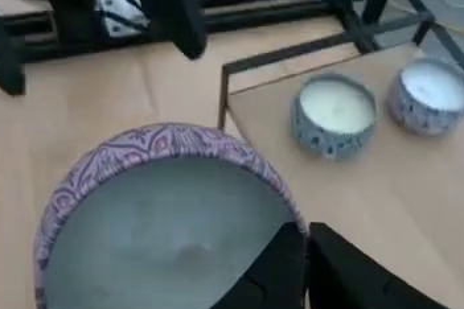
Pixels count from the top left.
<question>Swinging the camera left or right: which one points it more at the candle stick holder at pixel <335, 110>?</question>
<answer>Right</answer>
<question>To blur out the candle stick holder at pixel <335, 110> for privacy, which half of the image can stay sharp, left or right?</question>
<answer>Left</answer>
